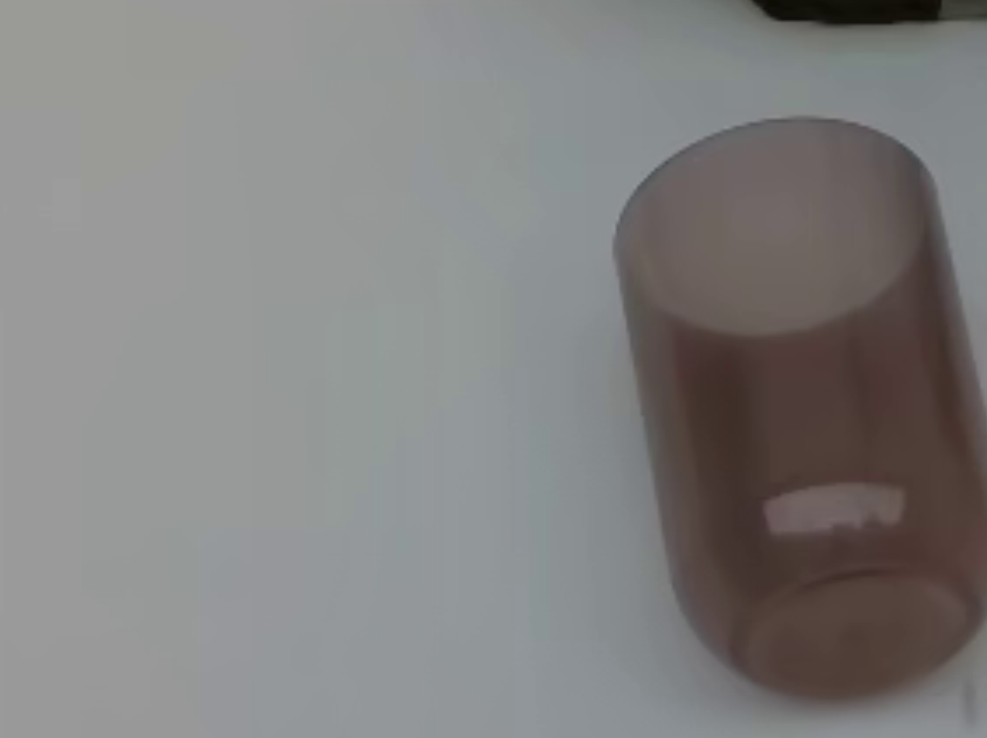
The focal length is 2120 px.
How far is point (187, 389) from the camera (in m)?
0.47
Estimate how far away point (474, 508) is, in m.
0.45
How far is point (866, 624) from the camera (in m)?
0.40
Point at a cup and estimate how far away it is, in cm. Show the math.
Location: (813, 424)
Edge pixels: (745, 128), (874, 698)
Size in pixels = √((874 − 745)² + (698 − 128)²) = 584 px
Real size ≈ 11.9 cm
Depth = focal length × real size / size in pixels = 2120 × 11.9 / 584 = 43.2 cm
